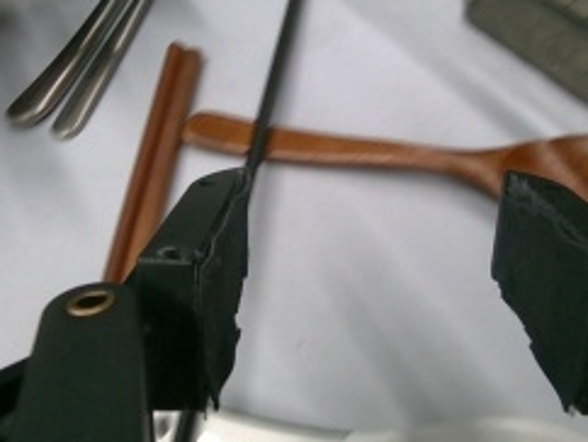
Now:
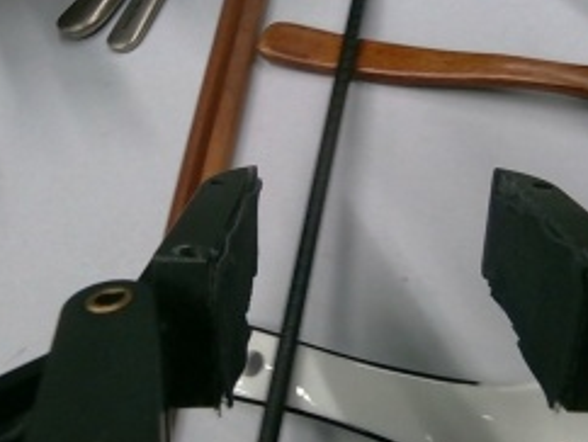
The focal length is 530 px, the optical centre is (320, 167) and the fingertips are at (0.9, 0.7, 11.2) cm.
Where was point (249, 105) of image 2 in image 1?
[174, 187]
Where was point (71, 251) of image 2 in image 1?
[10, 328]
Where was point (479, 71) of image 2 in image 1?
[371, 153]
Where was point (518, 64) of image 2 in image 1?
[402, 147]
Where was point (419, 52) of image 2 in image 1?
[321, 136]
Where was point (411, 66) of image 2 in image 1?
[314, 149]
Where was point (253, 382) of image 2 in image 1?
out of view
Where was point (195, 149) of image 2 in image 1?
[123, 231]
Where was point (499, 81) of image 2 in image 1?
[387, 162]
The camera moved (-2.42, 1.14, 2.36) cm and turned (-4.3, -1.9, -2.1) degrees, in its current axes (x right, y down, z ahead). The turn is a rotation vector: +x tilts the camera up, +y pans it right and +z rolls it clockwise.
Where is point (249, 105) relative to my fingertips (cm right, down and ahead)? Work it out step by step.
In image 1: (174, 187)
Lens distortion: small
With the camera's turn undone = (174, 187) rotated by (4.3, 1.9, 2.1) degrees = (193, 142)
Parallax in x = 193 - 249 = -56 px
Pixels from centre = 193 - 320 = -127 px
Depth = (focal length × move right - pixels from centre × move ahead) / parallax = (530 × (-2.42) - (-127) × 2.36) / (-56) = (-1282.6 - (-299.72)) / (-56) = -982.88 / (-56) = 17.6 cm
Right of the camera = (x - centre x) × depth / focal length = (249 - 320) × 17.6 / 530 = -2.4 cm
Down from the camera = (y - centre y) × depth / focal length = (105 - 167) × 17.6 / 530 = -2.1 cm
From the fingertips = (right, down, depth) - fingertips = (-2.4, -2.1, 17.6) - (0.9, 0.7, 11.2) = (-3.3, -2.8, 6.4) cm
Between the fingers? no
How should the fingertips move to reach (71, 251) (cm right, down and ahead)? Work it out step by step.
In image 1: (10, 328)
Lens distortion: small
With the camera's turn undone = (10, 328) rotated by (4.3, 1.9, 2.1) degrees = (34, 272)
Parallax in x = 34 - 71 = -37 px
Pixels from centre = 34 - 320 = -286 px
Depth = (focal length × move right - pixels from centre × move ahead) / parallax = (530 × (-2.42) - (-286) × 2.36) / (-37) = (-1282.6 - (-674.96)) / (-37) = -607.64 / (-37) = 16.4 cm
Right of the camera = (x - centre x) × depth / focal length = (71 - 320) × 16.4 / 530 = -7.7 cm
Down from the camera = (y - centre y) × depth / focal length = (251 - 167) × 16.4 / 530 = 2.6 cm
From the fingertips = (right, down, depth) - fingertips = (-7.7, 2.6, 16.4) - (0.9, 0.7, 11.2) = (-8.6, 1.9, 5.2) cm
Between the fingers? no
